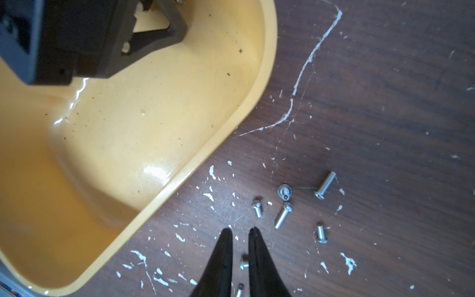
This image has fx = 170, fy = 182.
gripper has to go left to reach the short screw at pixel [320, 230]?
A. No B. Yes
A. No
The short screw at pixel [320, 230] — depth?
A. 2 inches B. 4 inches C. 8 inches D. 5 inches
D. 5 inches
